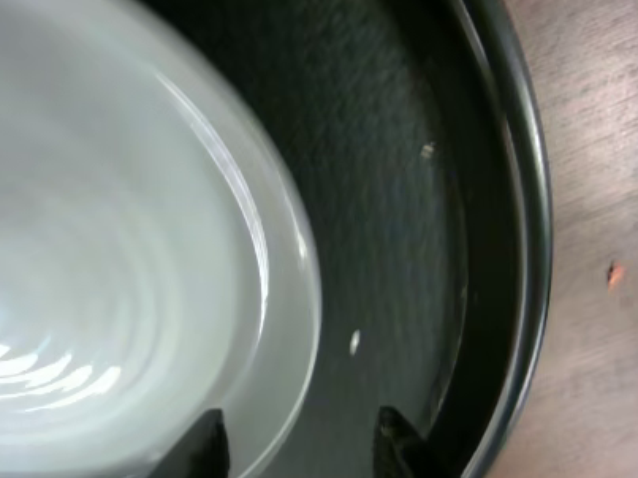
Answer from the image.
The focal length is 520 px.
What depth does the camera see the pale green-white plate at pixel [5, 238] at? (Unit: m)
0.131 meters from the camera.
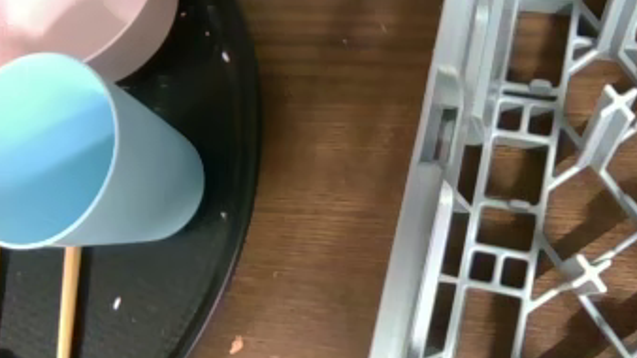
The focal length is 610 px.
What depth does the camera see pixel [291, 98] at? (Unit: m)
0.317 meters from the camera.
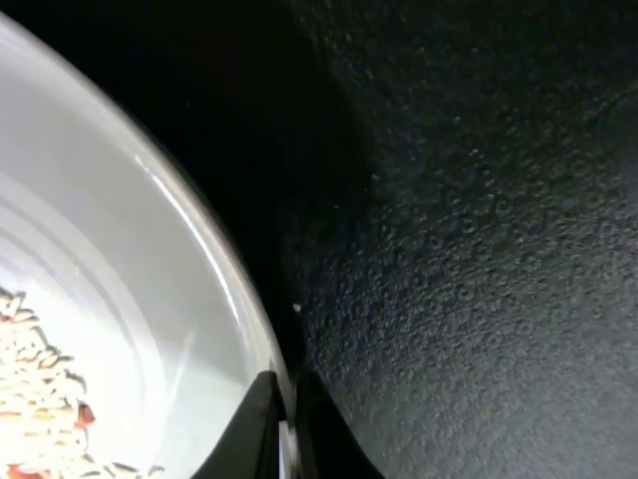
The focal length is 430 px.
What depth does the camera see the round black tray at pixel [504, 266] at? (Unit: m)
0.086 meters from the camera.
